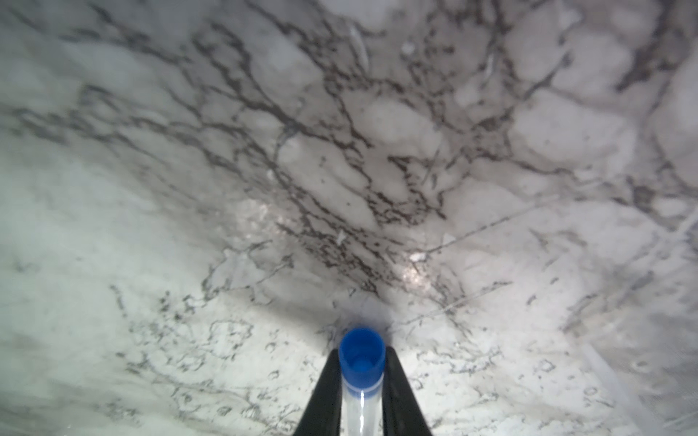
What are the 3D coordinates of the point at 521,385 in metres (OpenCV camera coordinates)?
(0.072, 0.067, 0.108)

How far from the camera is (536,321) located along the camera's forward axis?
89 mm

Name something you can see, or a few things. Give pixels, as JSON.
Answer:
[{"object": "clear blue-capped tube", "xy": [361, 408]}]

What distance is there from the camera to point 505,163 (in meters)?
0.06

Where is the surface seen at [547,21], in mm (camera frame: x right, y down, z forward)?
(38, -38, 49)

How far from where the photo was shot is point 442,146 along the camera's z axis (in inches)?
2.37

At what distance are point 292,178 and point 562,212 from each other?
0.246 ft

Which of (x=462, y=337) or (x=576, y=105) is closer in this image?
(x=576, y=105)

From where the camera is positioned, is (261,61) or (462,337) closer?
(261,61)

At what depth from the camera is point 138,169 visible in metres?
0.06

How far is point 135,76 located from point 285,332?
8.2 centimetres

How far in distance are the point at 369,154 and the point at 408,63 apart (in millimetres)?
20

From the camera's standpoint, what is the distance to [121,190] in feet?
0.21

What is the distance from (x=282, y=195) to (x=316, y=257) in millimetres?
21

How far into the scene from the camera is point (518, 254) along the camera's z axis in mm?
75

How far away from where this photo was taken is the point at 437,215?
0.226 feet

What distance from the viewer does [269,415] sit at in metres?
0.12

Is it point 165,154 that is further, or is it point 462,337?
point 462,337
